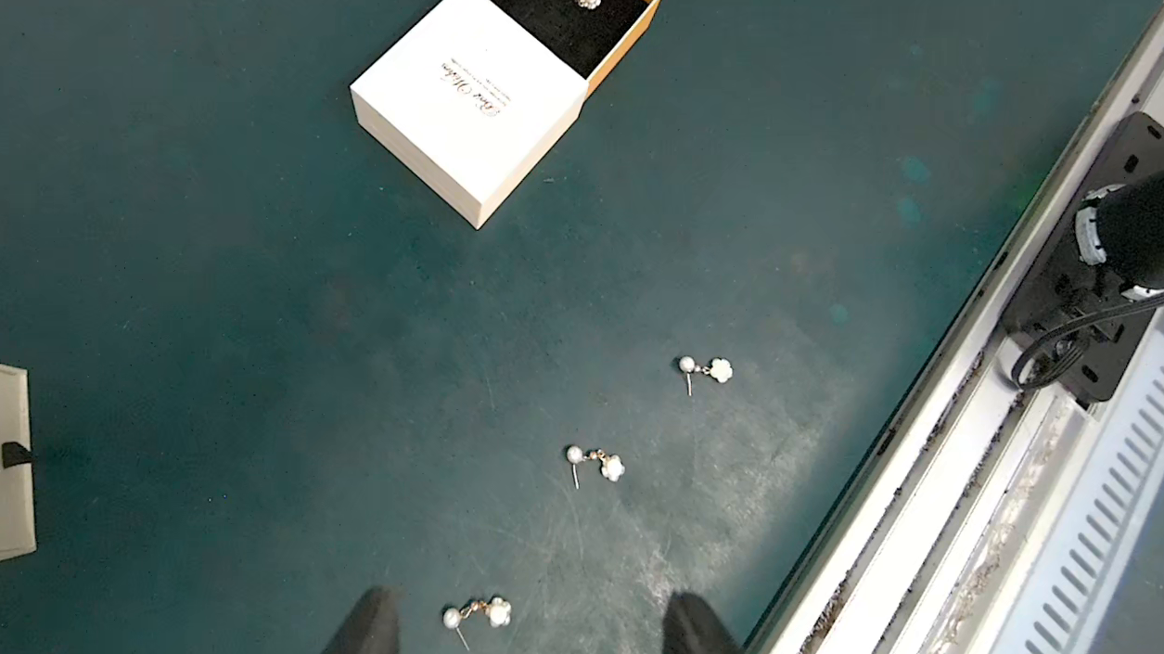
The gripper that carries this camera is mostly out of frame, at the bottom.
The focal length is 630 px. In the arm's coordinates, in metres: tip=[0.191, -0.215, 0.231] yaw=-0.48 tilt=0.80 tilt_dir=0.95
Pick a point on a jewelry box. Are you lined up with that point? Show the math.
Jewelry box: at (473, 109)
Where the gripper would land if lowered vertically: (472, 543)
Offset right in the picture ≈ -0.006 m
Offset up in the picture ≈ 0.201 m
Picture right, in the arm's axes = (cos(yaw), sin(yaw)) = (cos(-0.48), sin(-0.48)) = (0.887, -0.462)
Picture up, in the arm's axes = (-sin(yaw), cos(yaw)) = (0.462, 0.887)
Move = offset right × picture right + offset up × picture up = -0.006 × (0.887, -0.462) + 0.201 × (0.462, 0.887) = (0.088, 0.181) m
Goal = tip + move = (0.191, -0.215) + (0.088, 0.181) = (0.279, -0.034) m
Distance to move = √(0.088² + 0.181²) = 0.201 m
Lined up (within 0.02 m)? 0.201 ≥ 0.02, so no
